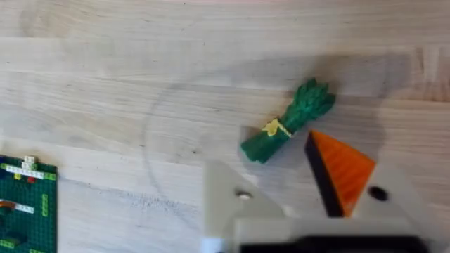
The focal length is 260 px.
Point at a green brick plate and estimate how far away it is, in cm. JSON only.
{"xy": [24, 204], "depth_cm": 36.0}
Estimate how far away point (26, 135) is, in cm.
35.7
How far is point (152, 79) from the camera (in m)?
0.29
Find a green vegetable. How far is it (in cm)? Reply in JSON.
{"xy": [288, 121], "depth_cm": 23.7}
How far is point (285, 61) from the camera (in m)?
0.25
